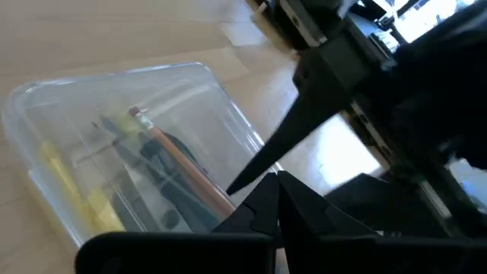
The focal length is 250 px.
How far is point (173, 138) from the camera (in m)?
0.203
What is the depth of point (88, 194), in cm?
14.3
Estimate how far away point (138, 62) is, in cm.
22.3
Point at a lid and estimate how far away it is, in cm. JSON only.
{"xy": [134, 140], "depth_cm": 18.0}
